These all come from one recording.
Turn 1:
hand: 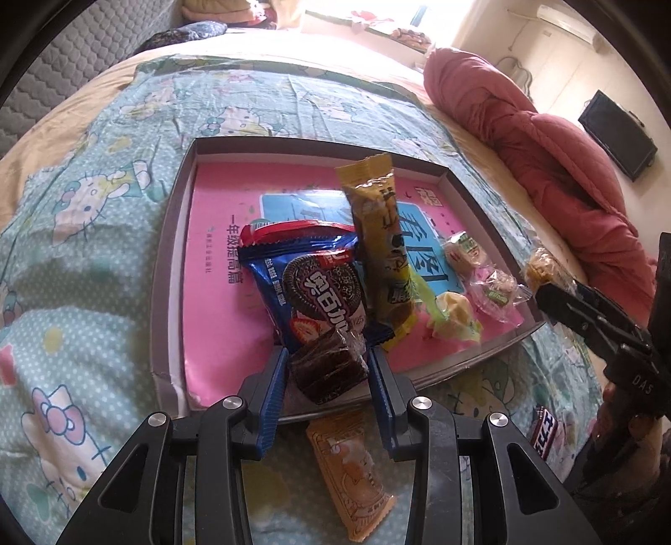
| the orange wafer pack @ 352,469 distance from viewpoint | 96mm. |
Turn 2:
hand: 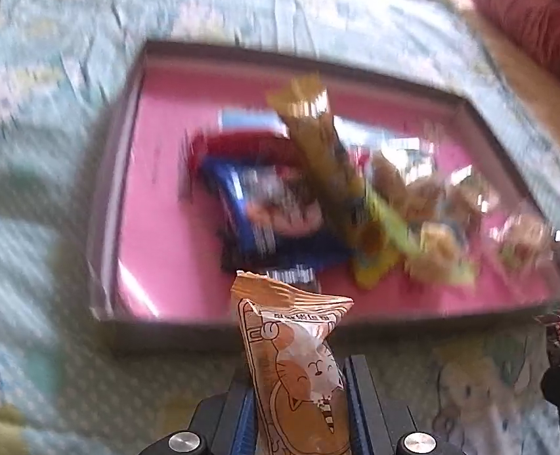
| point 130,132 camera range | 241mm. |
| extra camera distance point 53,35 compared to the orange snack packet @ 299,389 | 194mm. |
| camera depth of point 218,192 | 214mm. |
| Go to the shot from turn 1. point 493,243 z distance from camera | 243mm. |
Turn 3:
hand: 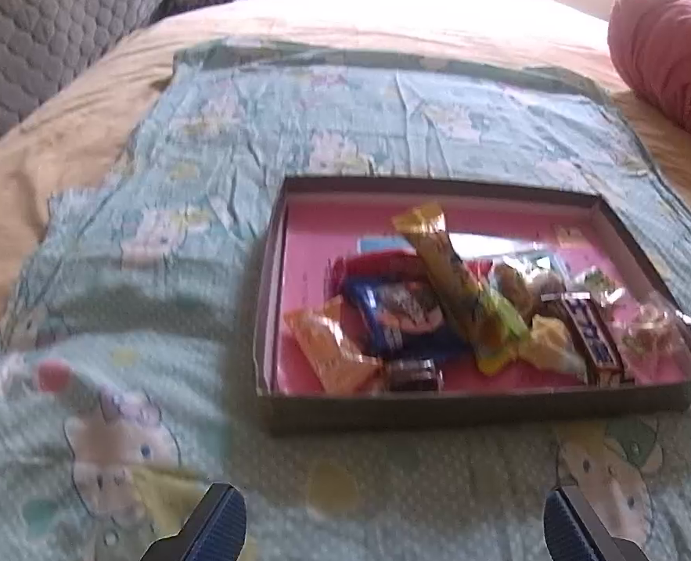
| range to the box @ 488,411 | 253mm. |
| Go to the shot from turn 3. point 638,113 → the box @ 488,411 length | 743mm. |
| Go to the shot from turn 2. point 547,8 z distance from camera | 597mm. |
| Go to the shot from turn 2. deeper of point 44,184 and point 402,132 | Point 402,132. |
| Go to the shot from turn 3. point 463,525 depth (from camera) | 219mm. |
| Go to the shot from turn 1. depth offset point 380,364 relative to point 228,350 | -30mm. |
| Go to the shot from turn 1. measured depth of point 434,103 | 630mm. |
